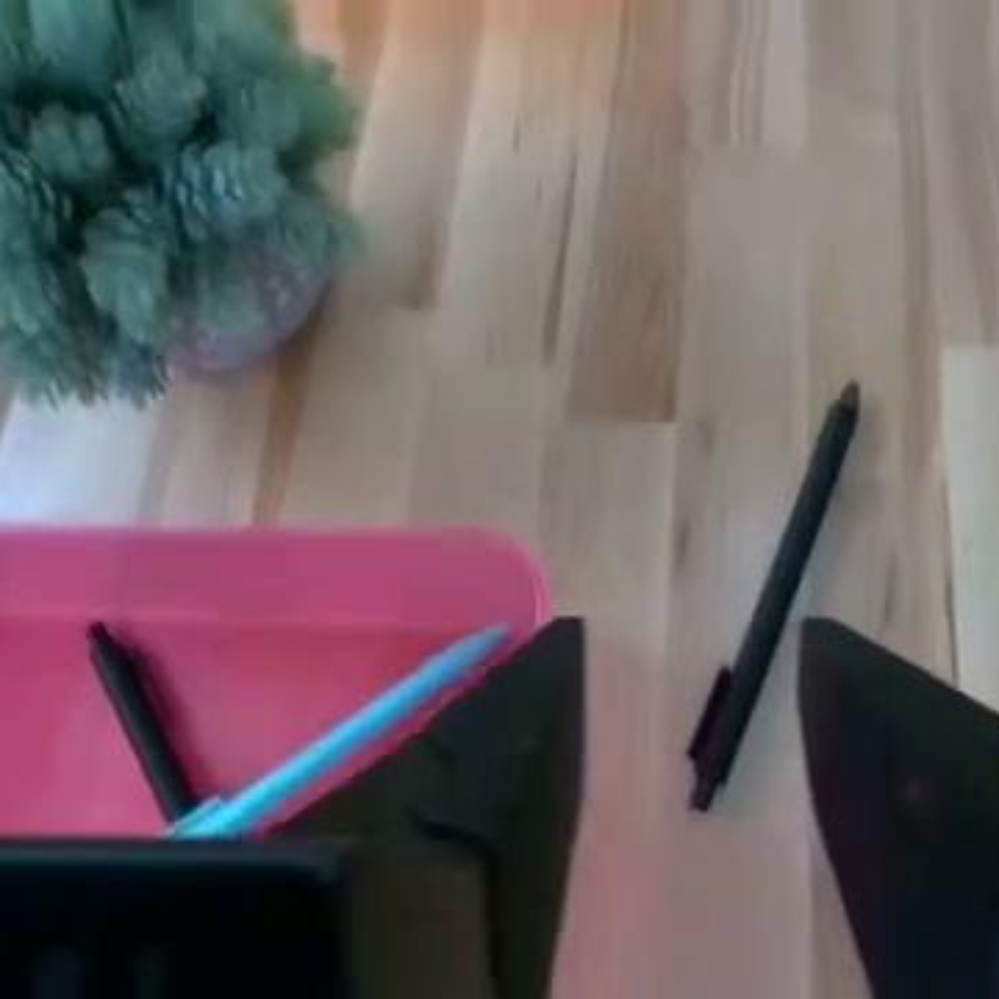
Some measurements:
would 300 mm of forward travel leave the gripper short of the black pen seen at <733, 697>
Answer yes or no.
No.
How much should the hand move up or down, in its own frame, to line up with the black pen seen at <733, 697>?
Down 91 mm.
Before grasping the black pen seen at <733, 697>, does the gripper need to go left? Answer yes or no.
No.
